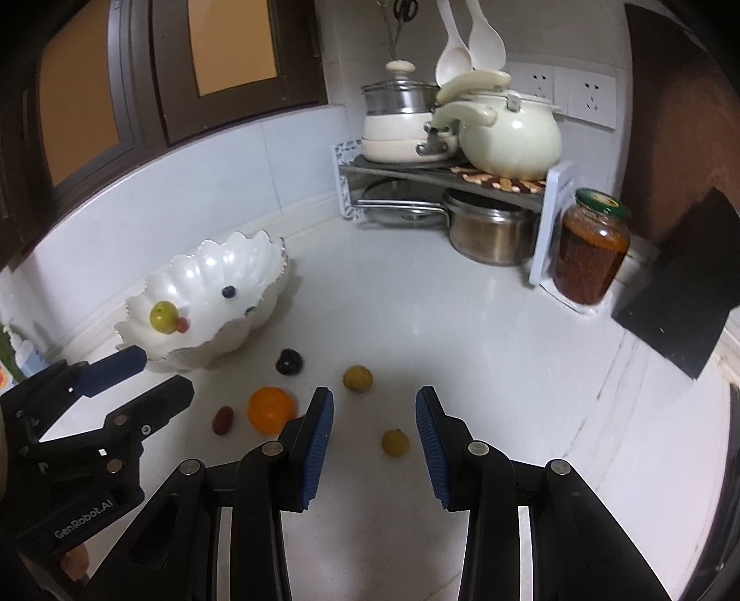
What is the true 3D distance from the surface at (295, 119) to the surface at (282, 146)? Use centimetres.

6.1

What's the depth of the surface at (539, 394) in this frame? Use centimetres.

23.8

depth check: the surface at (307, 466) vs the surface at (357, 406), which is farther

surface at (357, 406)

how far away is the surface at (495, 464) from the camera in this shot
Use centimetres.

6.7

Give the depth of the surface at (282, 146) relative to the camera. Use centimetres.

45.3

